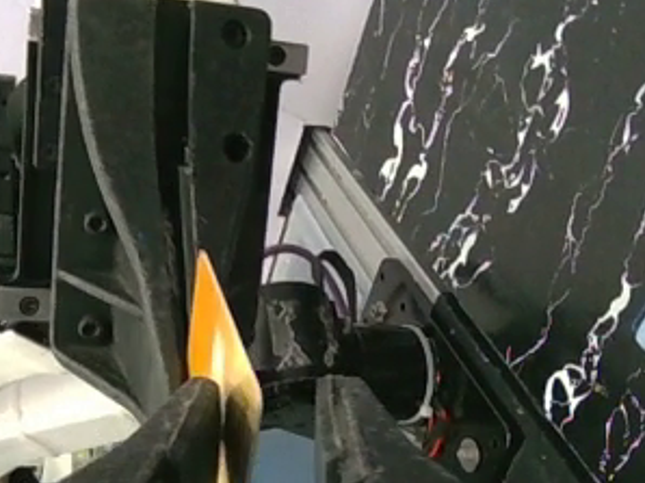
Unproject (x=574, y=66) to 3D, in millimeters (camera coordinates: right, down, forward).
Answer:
(135, -93, 462)

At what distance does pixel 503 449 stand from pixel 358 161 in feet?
0.97

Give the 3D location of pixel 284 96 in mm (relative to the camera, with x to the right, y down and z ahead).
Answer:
(-33, -125, 747)

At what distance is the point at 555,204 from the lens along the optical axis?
46.4cm

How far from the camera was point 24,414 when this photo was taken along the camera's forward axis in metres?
0.48

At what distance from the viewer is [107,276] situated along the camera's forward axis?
0.750 ft

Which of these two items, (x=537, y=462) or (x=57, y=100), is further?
(x=537, y=462)

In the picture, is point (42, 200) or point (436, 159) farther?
point (436, 159)

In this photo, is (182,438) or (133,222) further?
(133,222)

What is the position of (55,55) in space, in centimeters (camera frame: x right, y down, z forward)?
(-7.1, -4.9, 22.8)

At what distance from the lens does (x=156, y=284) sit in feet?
0.63

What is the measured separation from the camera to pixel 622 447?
398mm

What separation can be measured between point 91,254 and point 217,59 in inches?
2.43

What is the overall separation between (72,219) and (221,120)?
1.90 inches

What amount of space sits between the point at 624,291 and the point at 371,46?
1.157ft

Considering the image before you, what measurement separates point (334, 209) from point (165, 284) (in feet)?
1.74

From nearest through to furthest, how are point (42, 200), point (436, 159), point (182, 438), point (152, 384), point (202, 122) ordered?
point (182, 438)
point (152, 384)
point (202, 122)
point (42, 200)
point (436, 159)

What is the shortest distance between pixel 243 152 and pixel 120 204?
0.04 meters

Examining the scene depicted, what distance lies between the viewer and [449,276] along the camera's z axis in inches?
21.73

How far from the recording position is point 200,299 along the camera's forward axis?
0.17 meters

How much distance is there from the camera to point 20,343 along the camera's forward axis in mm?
376

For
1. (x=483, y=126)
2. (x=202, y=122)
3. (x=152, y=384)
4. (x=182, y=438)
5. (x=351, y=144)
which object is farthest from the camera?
(x=351, y=144)

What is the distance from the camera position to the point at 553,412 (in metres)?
0.45
